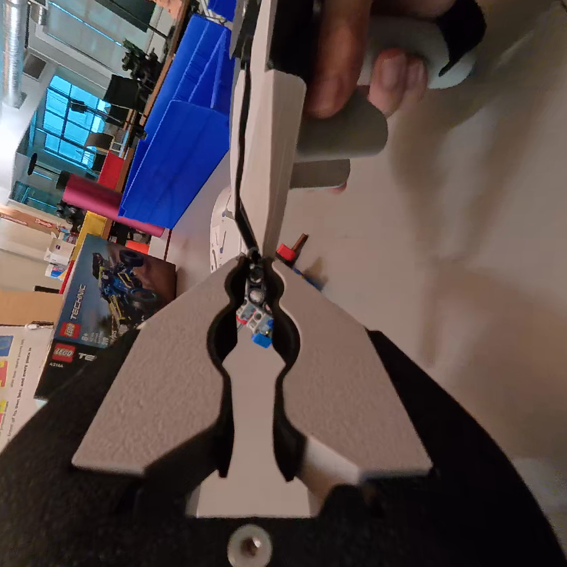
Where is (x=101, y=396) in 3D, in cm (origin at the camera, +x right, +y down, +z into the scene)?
(-3.9, 2.4, 7.3)

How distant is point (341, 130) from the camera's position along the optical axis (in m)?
0.15

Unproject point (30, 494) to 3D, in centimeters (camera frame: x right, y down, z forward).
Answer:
(-4.2, 3.5, 5.5)

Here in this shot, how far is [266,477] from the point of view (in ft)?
0.76

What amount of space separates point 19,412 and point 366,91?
0.53 meters

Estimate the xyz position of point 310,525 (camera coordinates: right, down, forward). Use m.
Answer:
(0.003, 0.035, 0.052)

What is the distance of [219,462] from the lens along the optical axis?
0.07 m

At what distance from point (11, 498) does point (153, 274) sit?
506 mm

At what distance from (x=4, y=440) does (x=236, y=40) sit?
0.52 meters

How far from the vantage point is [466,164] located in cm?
19.1

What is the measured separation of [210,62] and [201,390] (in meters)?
0.68

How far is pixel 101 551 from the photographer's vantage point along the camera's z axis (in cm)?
4.6

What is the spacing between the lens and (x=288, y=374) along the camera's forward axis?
0.08 metres

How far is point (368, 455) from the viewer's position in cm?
6.6

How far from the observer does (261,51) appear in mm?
138

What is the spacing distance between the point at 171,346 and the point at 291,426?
3.7 centimetres

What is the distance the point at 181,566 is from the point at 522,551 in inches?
1.95

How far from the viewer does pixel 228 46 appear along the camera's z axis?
56.4 cm
